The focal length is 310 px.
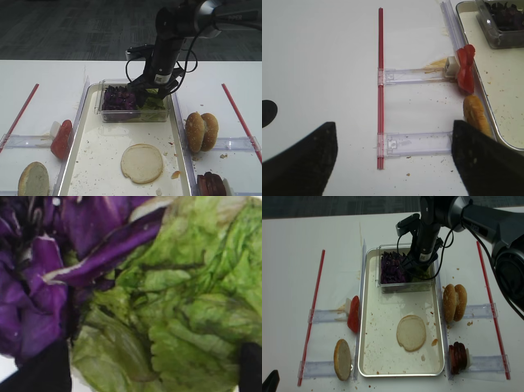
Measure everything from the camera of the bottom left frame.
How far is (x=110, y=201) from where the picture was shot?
0.412ft

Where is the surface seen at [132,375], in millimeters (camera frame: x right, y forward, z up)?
(1, 134, -35)

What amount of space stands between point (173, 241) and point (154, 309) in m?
0.031

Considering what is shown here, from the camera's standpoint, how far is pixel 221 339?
4.48 inches

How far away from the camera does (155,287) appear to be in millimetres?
132

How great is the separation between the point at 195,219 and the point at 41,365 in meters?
0.075

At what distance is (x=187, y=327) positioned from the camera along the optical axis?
0.111 meters

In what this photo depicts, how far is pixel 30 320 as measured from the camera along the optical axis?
5.89 inches

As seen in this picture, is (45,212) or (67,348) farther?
(45,212)

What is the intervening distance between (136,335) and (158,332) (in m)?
0.024

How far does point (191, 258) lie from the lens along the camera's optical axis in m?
0.121

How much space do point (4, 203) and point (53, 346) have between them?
65mm

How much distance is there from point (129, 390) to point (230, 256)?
0.070 metres

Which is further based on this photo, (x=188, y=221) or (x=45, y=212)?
(x=45, y=212)

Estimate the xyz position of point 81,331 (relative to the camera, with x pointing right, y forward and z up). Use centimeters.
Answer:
(-2.2, 14.3, -1.7)

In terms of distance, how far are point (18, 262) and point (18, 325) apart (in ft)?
0.102

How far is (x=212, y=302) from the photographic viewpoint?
0.374 ft

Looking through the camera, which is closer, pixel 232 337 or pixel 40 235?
pixel 232 337

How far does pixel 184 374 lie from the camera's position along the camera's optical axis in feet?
0.404

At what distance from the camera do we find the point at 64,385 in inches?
4.51

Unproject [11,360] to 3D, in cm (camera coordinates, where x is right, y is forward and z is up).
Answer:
(-6.6, 18.0, -3.6)
